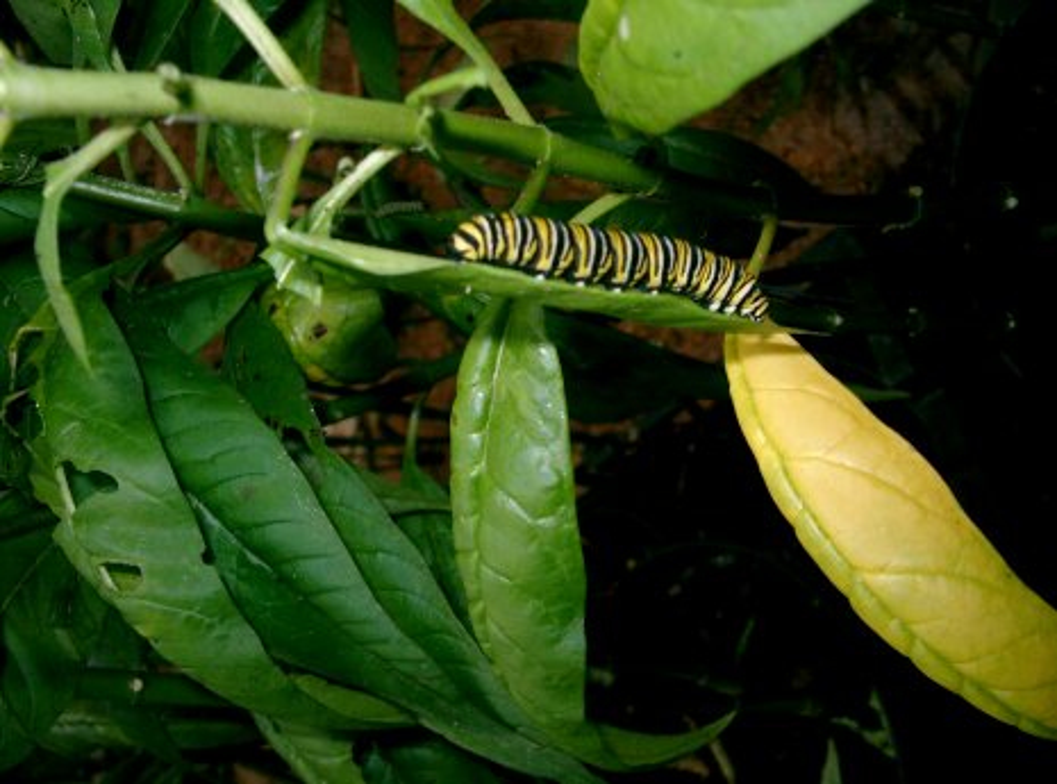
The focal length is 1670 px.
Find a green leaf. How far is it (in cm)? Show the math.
Pixel: (530, 535)
Edge pixels: (485, 312), (585, 757)
Apparent size = √((585 − 485)² + (757 − 312)²) = 456 px
Physical size ≈ 6.1 cm
Depth = focal length × physical size / apparent size = 1670 × 6.1 / 456 = 22.3 cm
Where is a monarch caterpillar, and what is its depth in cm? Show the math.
Pixel: (610, 260)
Edge pixels: (455, 230), (764, 296)
Apparent size = √((764 − 455)² + (296 − 230)²) = 316 px
Physical size ≈ 4.1 cm
Depth = focal length × physical size / apparent size = 1670 × 4.1 / 316 = 21.7 cm
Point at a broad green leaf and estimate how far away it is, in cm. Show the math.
Pixel: (517, 285)
Edge pixels: (294, 248), (776, 326)
Apparent size = √((776 − 294)² + (326 − 248)²) = 488 px
Physical size ≈ 5.3 cm
Depth = focal length × physical size / apparent size = 1670 × 5.3 / 488 = 18.1 cm
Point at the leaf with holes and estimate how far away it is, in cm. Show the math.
Pixel: (142, 521)
Edge pixels: (51, 339), (264, 712)
Apparent size = √((264 − 51)² + (712 − 339)²) = 430 px
Physical size ≈ 6.3 cm
Depth = focal length × physical size / apparent size = 1670 × 6.3 / 430 = 24.5 cm
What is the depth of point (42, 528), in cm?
31.0
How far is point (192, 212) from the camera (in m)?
0.27
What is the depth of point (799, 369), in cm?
22.7
